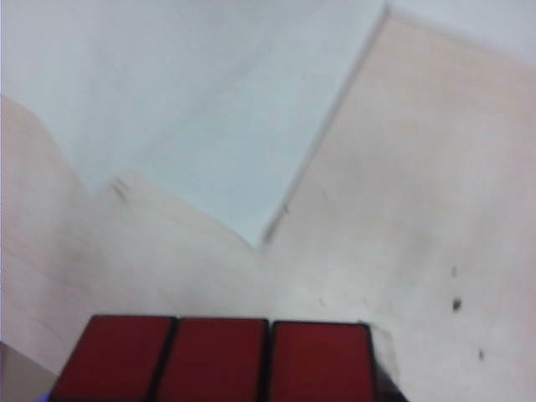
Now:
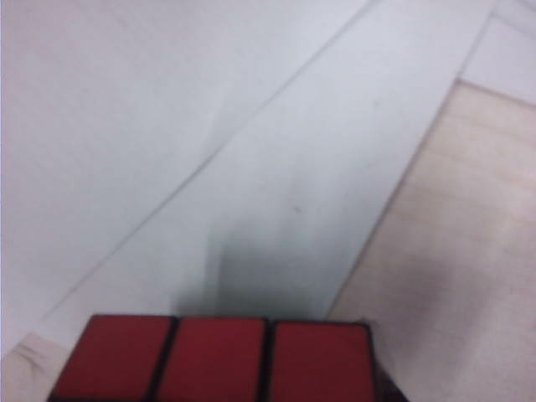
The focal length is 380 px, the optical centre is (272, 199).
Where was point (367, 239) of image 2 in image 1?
[341, 95]
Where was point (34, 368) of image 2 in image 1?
[119, 200]
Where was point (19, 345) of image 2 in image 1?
[115, 180]
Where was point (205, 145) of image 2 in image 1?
[261, 37]
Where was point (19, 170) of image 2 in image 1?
[156, 53]
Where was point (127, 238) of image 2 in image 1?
[206, 96]
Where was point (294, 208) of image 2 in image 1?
[303, 75]
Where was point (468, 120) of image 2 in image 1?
[395, 24]
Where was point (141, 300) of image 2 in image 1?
[205, 141]
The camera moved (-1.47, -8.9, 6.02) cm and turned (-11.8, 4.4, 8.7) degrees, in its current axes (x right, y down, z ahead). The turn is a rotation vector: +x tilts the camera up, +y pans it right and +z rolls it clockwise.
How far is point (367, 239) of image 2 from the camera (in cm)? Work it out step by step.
Same point in image 1: (341, 95)
Lens distortion: small
Without the rotation = (341, 95) rotated by (11.8, -4.4, -8.7) degrees = (292, -2)
Shift in y = -2 - 239 = -241 px
Pixels from centre = -2 - 199 = -201 px
Depth = (focal length * move down - pixels from centre * move ahead) / shift = (380 * (-8.9) - (-201) * 6.02) / (-241) = (-3382 - (-1210.02)) / (-241) = -2171.98 / (-241) = 9.0 cm
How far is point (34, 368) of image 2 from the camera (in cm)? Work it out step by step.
Same point in image 1: (119, 200)
Lens distortion: small
Without the rotation = (119, 200) rotated by (11.8, -4.4, -8.7) degrees = (77, 146)
Shift in y = 146 - 368 = -222 px
Pixels from centre = 146 - 199 = -53 px
Depth = (focal length * move down - pixels from centre * move ahead) / shift = (380 * (-8.9) - (-53) * 6.02) / (-222) = (-3382 - (-319.06)) / (-222) = -3062.94 / (-222) = 13.8 cm
